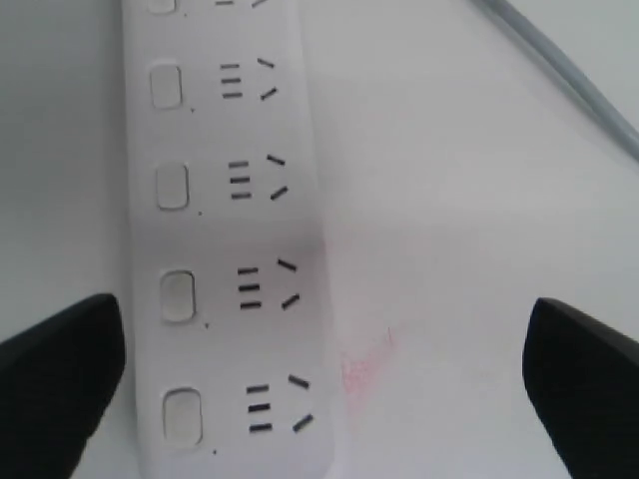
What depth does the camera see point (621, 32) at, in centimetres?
25.1 centimetres
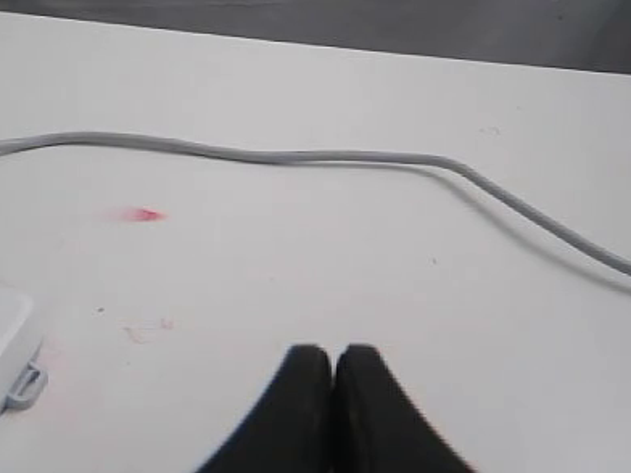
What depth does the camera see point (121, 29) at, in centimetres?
73.0 centimetres
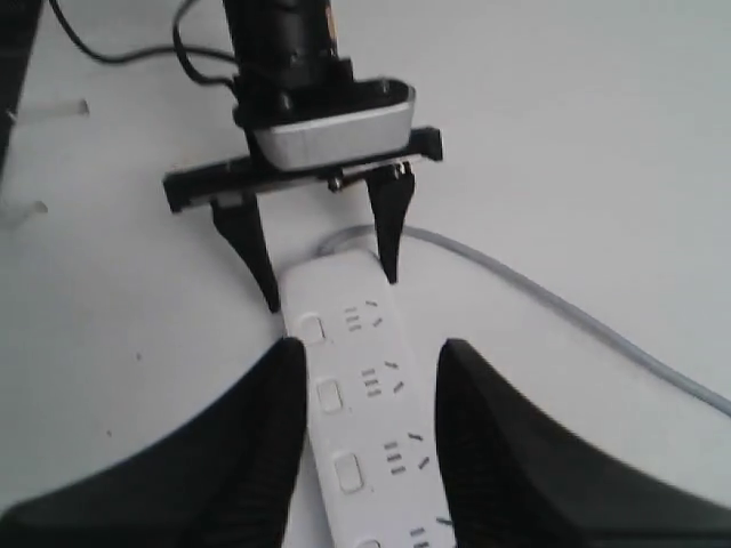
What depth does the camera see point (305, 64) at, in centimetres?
28.4 centimetres
